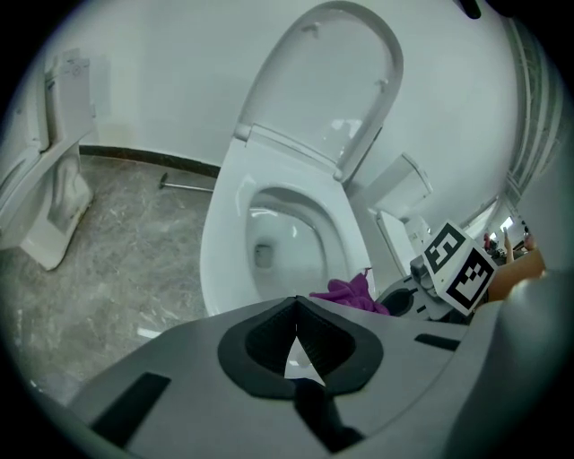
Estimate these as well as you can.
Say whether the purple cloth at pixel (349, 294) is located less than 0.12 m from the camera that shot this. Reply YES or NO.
NO.
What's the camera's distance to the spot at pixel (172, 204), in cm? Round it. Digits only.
59
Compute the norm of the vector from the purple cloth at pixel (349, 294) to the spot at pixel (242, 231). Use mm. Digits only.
195
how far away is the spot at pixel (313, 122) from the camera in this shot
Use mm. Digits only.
353
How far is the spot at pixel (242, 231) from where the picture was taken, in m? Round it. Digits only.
0.20
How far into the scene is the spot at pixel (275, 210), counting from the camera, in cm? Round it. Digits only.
46
